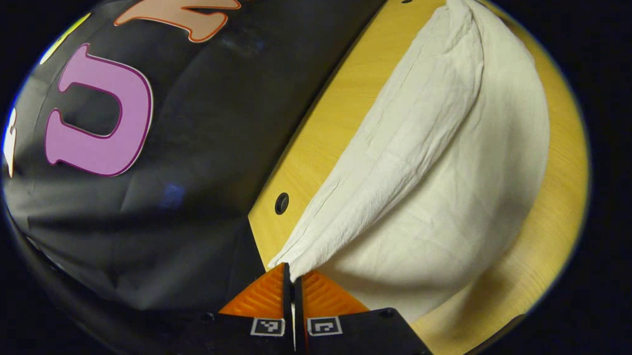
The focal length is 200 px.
Input: Is the spot at [174, 134] nearer the camera than the spot at [271, 236], or is it the reverse?
Output: The spot at [174, 134] is nearer.
Input: The spot at [338, 55] nearer to the lens than the spot at [191, 90]?
Output: No
Input: I'm trying to tell which is farther from the camera, the spot at [204, 86] or the spot at [183, 179].
Output: The spot at [183, 179] is further.
Input: How much is the distance from the spot at [183, 179] to the spot at [338, 55]?
Output: I'd say 54.8 cm.
Input: How far is the spot at [341, 143] from the spot at [271, 236]?
Output: Roughly 28.2 cm.
